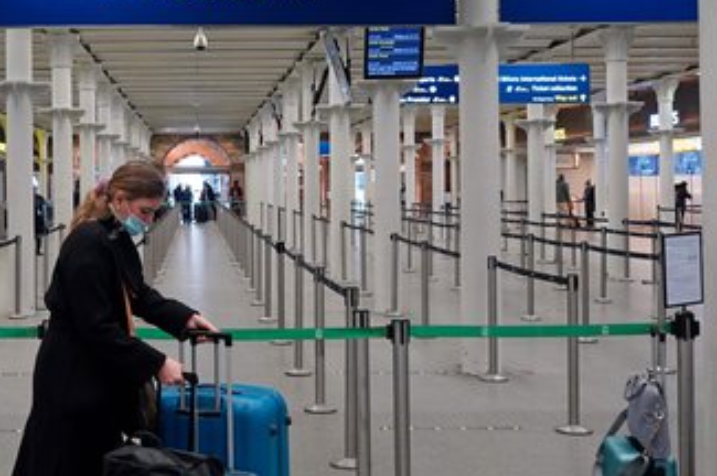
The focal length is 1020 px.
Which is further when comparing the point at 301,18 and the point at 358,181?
the point at 358,181

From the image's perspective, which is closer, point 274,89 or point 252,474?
point 252,474

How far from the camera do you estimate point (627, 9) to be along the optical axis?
892cm

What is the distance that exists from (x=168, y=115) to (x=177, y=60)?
18383 millimetres

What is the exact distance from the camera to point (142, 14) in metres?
8.58

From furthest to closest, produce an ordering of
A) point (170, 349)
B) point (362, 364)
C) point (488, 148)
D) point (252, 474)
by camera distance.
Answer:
point (488, 148) > point (170, 349) > point (362, 364) > point (252, 474)

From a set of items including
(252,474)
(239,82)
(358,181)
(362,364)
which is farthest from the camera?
(358,181)

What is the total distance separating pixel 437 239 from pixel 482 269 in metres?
19.1

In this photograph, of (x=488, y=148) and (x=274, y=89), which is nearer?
(x=488, y=148)

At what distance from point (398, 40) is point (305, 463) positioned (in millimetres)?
7429

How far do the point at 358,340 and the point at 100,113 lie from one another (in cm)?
2305

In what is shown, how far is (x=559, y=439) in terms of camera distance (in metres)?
6.83

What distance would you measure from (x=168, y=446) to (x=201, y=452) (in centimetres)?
15

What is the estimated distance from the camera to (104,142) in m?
26.8

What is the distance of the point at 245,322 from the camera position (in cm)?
1270

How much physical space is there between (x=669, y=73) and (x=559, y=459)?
69.3 ft

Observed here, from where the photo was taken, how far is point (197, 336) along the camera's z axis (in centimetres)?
389

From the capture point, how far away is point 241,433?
3930mm

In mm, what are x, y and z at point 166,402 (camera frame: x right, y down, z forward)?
(-754, 644, 3985)

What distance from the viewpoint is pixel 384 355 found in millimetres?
10151

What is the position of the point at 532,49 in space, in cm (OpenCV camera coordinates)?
(369, -401, 2201)

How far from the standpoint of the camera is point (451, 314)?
44.7 feet

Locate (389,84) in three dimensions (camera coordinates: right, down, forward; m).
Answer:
(0.39, -2.00, 13.39)
